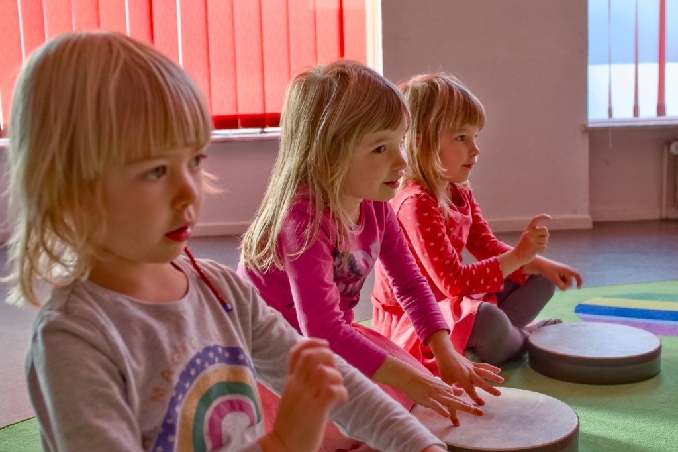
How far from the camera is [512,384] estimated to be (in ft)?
5.22

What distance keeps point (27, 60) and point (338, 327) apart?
66 cm

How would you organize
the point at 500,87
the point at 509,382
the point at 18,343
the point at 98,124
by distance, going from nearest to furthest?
the point at 98,124, the point at 509,382, the point at 18,343, the point at 500,87

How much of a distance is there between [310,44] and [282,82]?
0.25 meters

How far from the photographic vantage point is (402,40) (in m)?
3.49

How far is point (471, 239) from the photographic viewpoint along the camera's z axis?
6.33 feet

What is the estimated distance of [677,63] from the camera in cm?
362

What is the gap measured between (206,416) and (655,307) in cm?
177

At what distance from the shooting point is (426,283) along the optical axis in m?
1.40

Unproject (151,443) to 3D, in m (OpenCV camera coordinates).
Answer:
(-0.18, 0.21, 0.67)

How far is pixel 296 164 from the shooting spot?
1258mm

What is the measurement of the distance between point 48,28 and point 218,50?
34.5 inches

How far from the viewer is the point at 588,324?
168 cm

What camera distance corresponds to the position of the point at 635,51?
3.59 m

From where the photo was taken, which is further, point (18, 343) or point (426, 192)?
point (18, 343)

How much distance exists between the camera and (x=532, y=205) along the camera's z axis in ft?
11.9

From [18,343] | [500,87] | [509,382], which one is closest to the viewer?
[509,382]

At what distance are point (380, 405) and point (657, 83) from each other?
341cm

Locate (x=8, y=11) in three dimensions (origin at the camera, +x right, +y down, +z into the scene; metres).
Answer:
(-1.71, -1.11, 3.58)

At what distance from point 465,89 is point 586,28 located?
6.83 feet

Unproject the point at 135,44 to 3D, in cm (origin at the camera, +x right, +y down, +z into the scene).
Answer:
(-20, -18, 68)

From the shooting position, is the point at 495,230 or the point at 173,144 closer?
the point at 173,144

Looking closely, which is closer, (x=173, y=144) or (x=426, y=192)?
(x=173, y=144)
